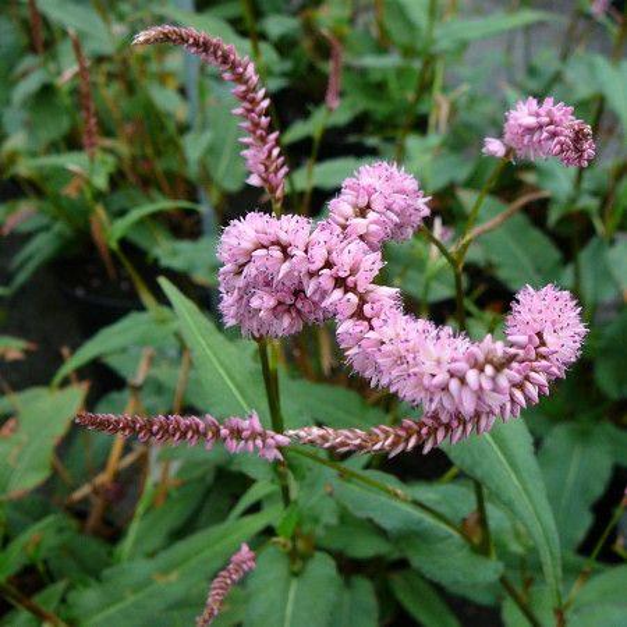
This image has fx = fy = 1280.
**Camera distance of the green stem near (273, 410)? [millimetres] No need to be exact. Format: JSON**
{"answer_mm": 327}

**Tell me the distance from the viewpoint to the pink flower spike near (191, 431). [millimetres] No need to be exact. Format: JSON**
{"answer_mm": 267}

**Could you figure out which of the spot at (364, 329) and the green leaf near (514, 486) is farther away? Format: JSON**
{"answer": "green leaf near (514, 486)"}

